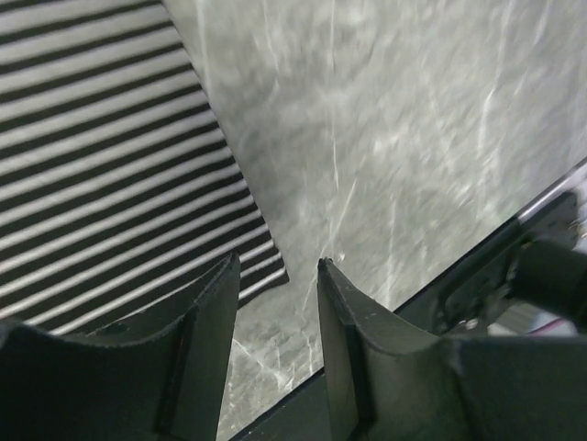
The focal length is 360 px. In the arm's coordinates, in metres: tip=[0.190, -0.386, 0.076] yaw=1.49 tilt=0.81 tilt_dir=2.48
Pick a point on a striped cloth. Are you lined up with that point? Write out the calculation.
Striped cloth: pixel (125, 195)
Where the gripper would land if it went straight down: (226, 230)
Error right in the image ~ -0.050 m
Error up in the image ~ 0.024 m
Image right, in the arm's axes = (cos(yaw), sin(yaw)) = (cos(1.49), sin(1.49)) = (0.081, 0.997)
Image up, in the arm's axes = (-sin(yaw), cos(yaw)) = (-0.997, 0.081)
Move = error right * image right + error up * image up = -0.050 * (0.081, 0.997) + 0.024 * (-0.997, 0.081) = (-0.028, -0.048) m
Target = tip + move = (0.190, -0.386) + (-0.028, -0.048) = (0.162, -0.434) m
Distance to move = sqrt((-0.028)**2 + (-0.048)**2) = 0.056 m
Lined up (within 0.02 m)? 0.056 >= 0.02, so no
